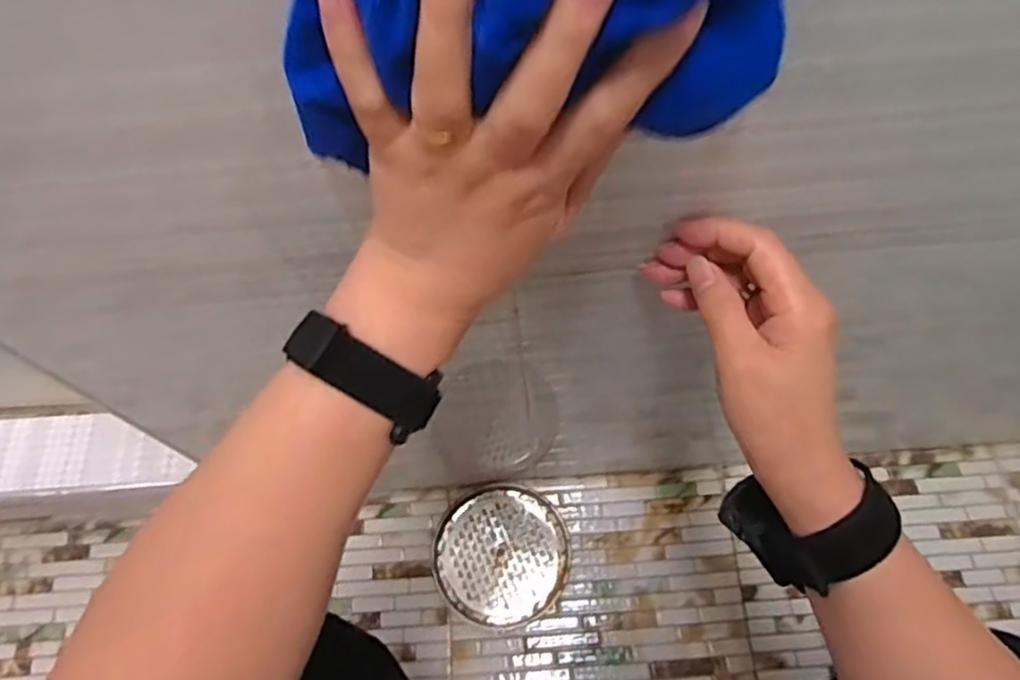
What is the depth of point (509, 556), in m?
0.75
